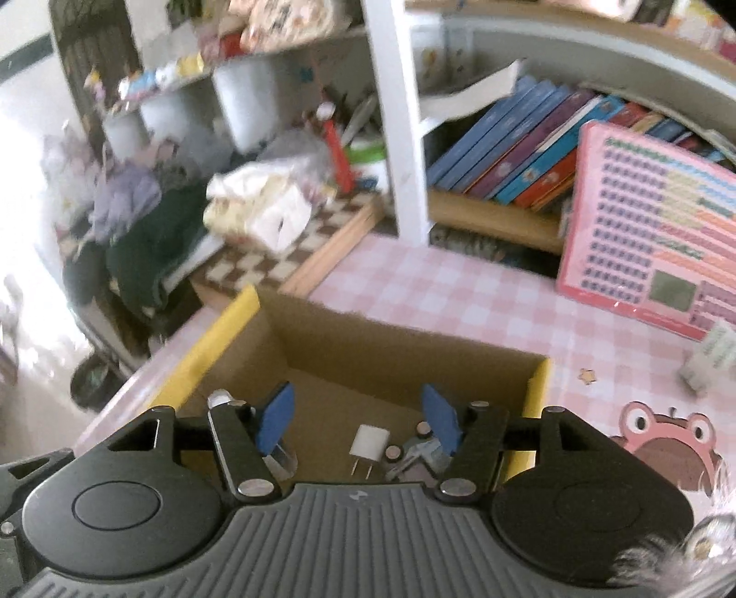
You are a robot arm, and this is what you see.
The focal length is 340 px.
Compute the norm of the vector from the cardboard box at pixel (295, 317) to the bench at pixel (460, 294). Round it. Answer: 21 centimetres or so.
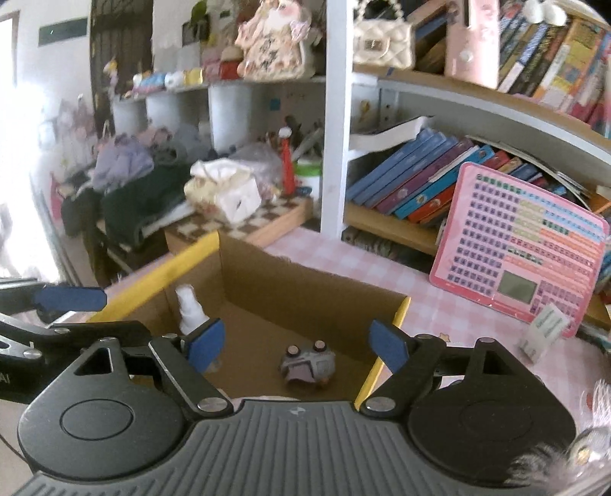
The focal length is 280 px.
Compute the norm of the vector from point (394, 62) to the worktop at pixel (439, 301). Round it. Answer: 39 centimetres or so.
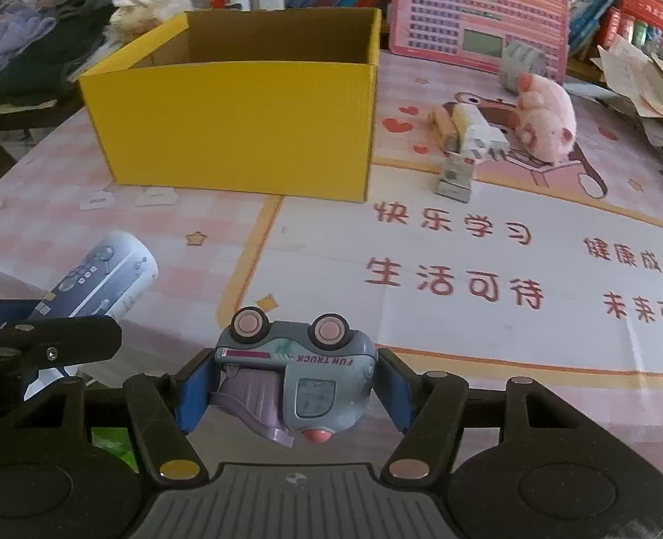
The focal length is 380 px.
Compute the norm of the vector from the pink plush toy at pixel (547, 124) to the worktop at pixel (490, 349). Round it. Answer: 26 centimetres or so.
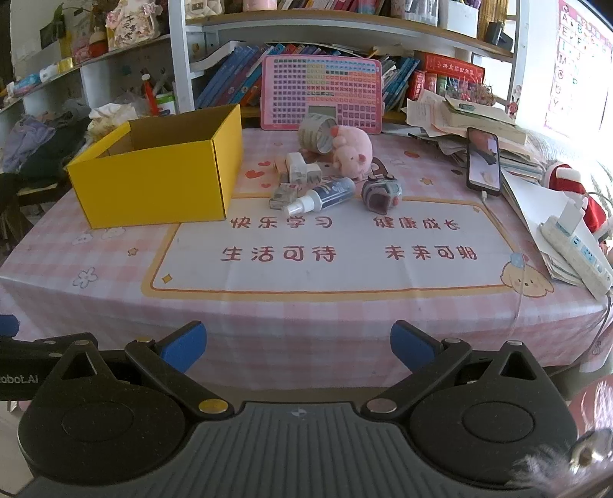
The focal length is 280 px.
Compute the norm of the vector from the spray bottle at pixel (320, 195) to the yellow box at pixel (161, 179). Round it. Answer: 22 centimetres or so.
